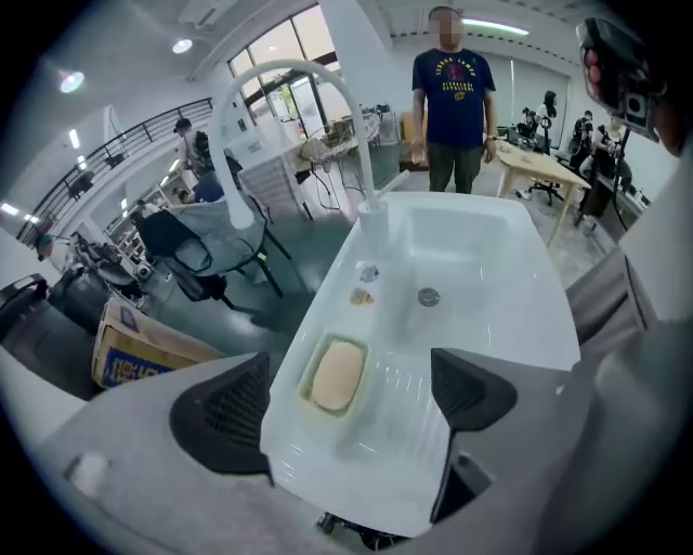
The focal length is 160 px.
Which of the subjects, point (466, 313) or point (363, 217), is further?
point (466, 313)

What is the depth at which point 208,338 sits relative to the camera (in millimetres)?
939

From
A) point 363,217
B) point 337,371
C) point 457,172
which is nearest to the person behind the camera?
point 337,371

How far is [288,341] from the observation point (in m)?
0.831

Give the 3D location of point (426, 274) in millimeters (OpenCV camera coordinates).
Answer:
(232, 6, 469)

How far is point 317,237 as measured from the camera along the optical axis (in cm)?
134.6

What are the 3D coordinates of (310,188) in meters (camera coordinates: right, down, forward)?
(-0.550, -1.190, 2.107)

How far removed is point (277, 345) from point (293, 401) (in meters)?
0.741

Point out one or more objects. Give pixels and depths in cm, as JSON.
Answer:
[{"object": "drain", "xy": [429, 296], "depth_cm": 42.9}, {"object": "shallow soap dish", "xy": [311, 397], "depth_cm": 19.8}]

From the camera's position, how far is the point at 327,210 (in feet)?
5.256

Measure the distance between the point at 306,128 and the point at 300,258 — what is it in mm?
5175

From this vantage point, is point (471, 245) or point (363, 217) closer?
point (363, 217)

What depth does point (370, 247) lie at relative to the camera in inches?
13.26

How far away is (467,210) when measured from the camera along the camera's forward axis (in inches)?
14.76

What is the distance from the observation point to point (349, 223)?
1380mm

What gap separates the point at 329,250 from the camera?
1214 millimetres

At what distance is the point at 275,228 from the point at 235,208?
5.464ft

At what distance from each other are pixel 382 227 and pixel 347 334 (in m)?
0.202
